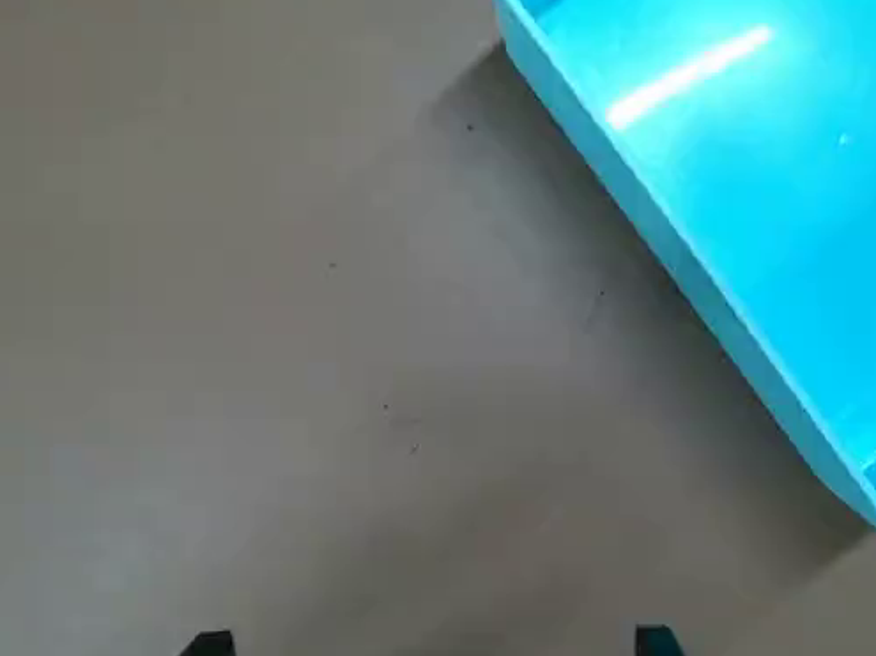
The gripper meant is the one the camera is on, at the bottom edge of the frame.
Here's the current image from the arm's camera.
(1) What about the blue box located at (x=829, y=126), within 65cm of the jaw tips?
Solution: yes
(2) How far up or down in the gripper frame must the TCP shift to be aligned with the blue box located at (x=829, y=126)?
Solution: up 16.9cm
